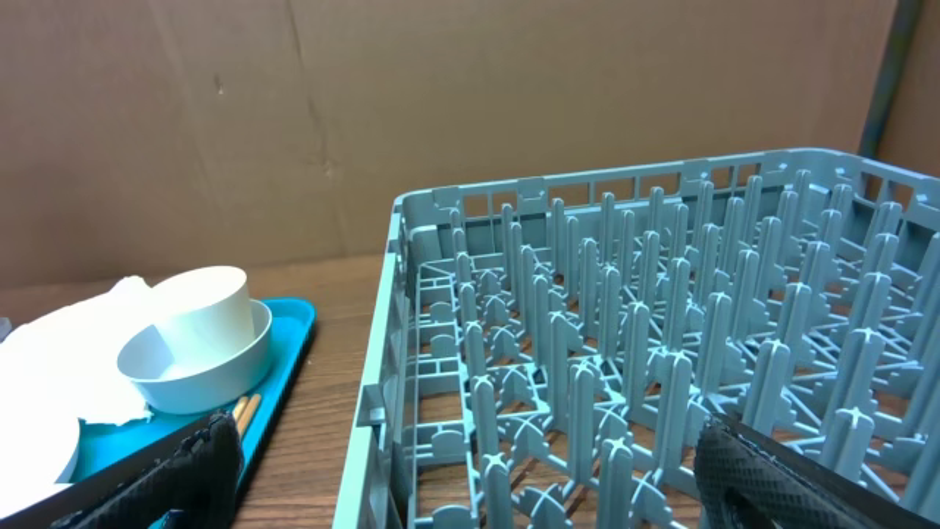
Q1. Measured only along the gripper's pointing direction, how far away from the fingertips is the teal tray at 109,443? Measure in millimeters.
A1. 195

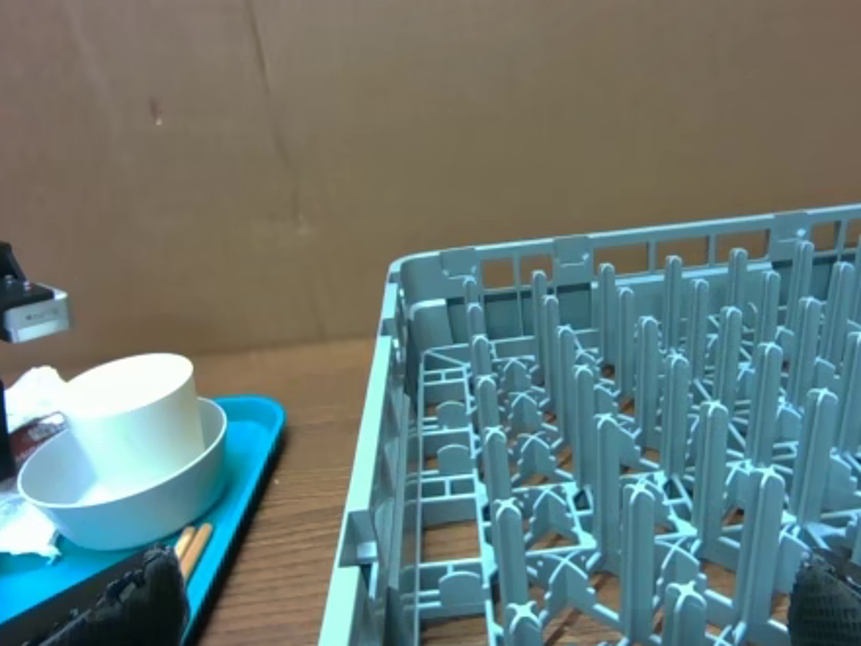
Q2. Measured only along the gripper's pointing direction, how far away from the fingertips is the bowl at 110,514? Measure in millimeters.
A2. 209

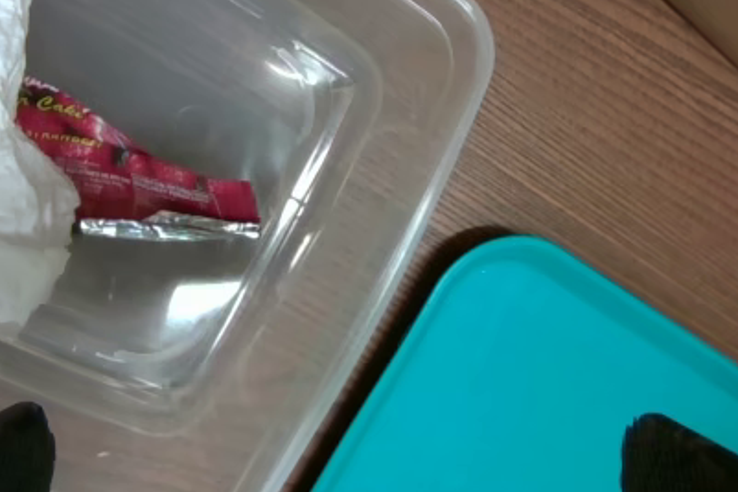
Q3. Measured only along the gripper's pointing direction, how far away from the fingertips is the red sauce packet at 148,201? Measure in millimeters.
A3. 130

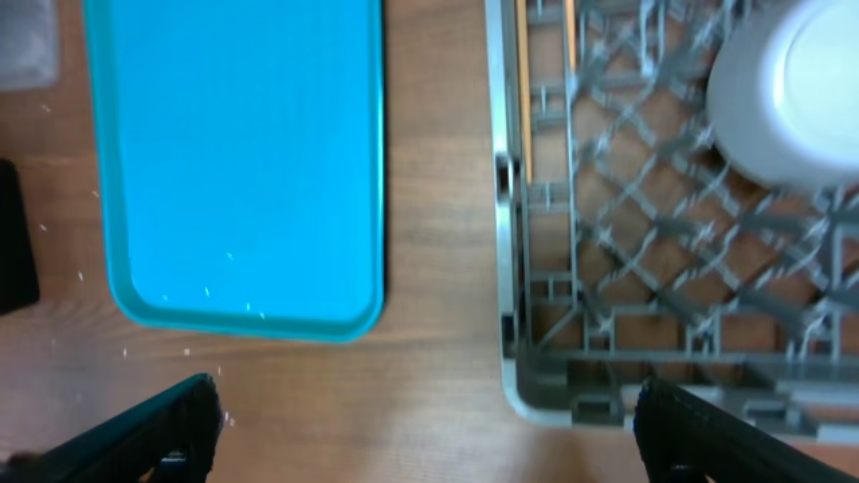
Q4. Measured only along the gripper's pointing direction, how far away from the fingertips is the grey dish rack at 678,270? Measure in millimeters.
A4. 210

